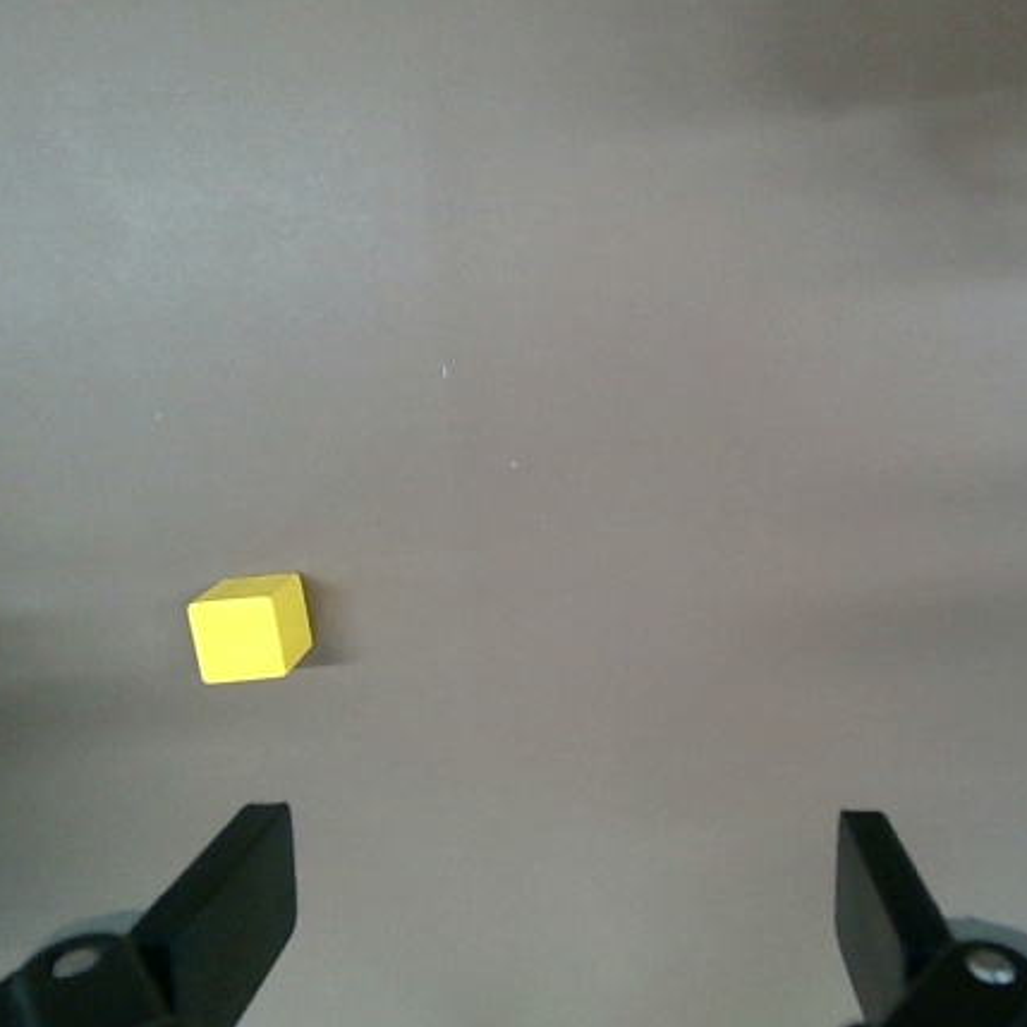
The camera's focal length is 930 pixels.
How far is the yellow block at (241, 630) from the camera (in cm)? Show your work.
True size ≈ 6.3 cm
Opposite edges: (194, 638), (308, 619)
Apparent size = sqrt((308 - 194)^2 + (638 - 619)^2) = 116 px
Depth = focal length * true size / apparent size = 930 * 6.3 / 116 = 50.5 cm
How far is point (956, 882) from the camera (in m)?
0.61
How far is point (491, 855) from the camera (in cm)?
60.4
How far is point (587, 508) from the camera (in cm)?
55.8
